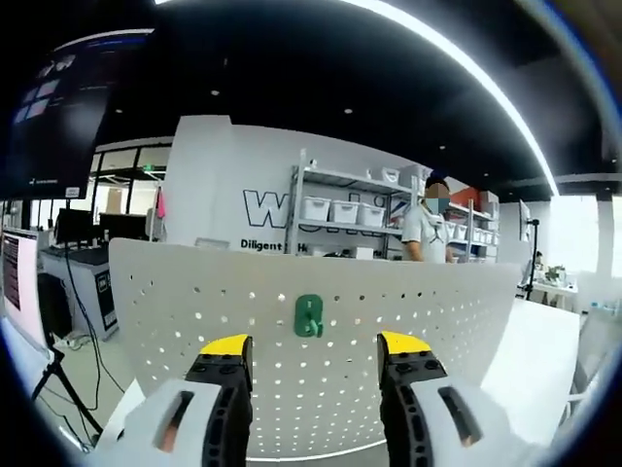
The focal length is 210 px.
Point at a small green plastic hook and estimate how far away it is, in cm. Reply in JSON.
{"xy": [309, 316], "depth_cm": 18.2}
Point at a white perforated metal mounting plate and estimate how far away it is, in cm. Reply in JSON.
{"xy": [194, 302], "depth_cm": 16.0}
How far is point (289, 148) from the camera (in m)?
2.645
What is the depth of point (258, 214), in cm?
258.7
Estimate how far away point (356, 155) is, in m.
2.899
